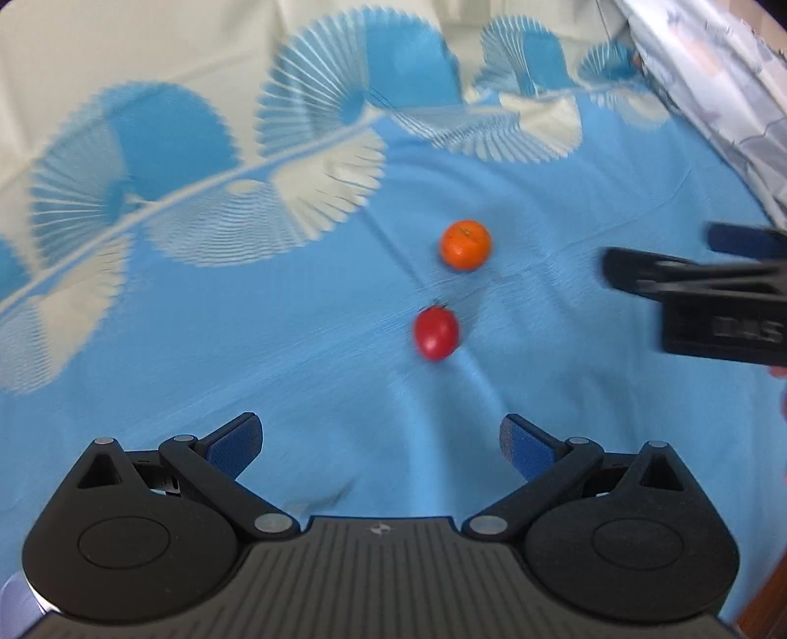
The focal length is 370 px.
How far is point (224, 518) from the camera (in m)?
0.062
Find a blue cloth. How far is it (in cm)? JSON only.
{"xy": [246, 344], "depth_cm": 24.4}
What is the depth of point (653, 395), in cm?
19.6
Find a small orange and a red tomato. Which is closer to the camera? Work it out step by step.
Small orange: pixel (465, 245), depth ~ 25.0 cm
Red tomato: pixel (436, 332), depth ~ 22.0 cm
Compare the depths: 22.0 < 25.0
Closer to the camera: red tomato
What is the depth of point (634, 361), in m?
0.211
